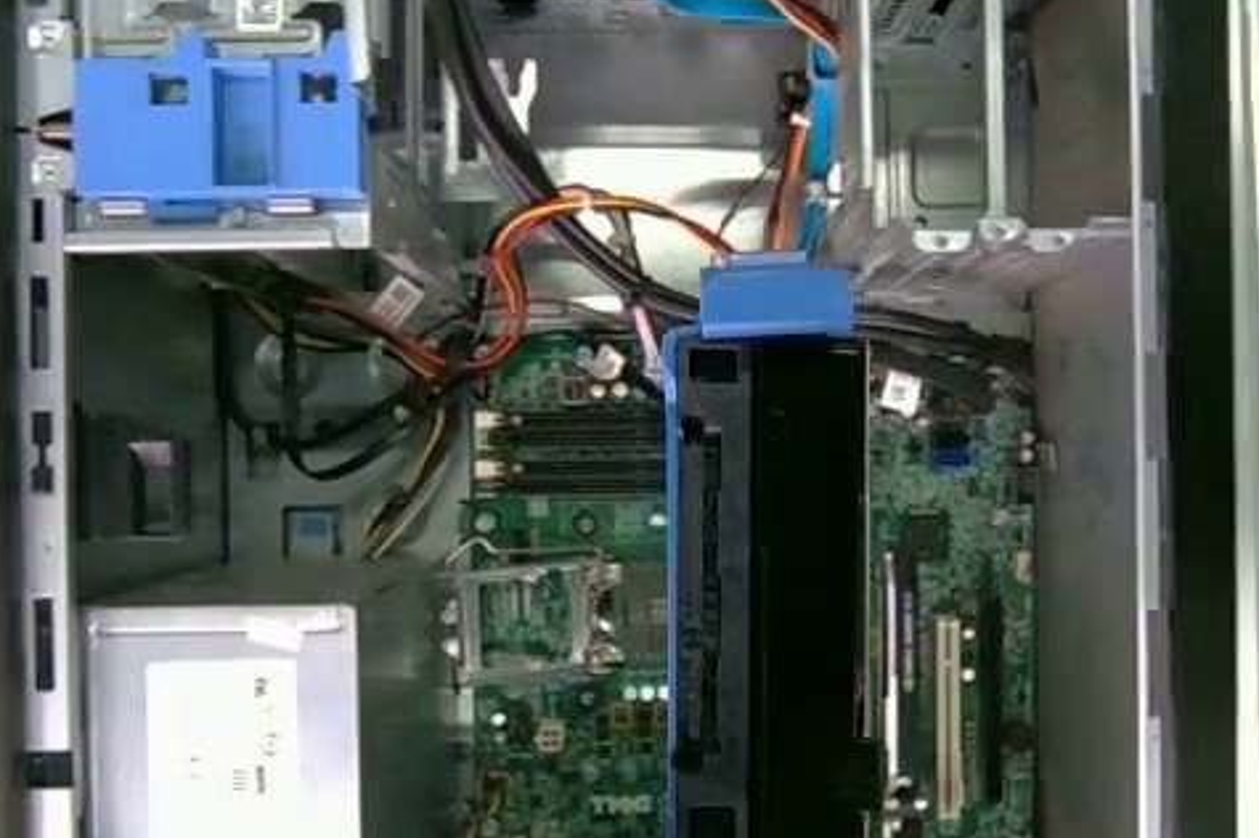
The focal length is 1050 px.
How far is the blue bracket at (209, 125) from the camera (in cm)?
29.8
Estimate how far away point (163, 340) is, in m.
0.379
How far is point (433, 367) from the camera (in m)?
0.418
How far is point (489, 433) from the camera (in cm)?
43.5
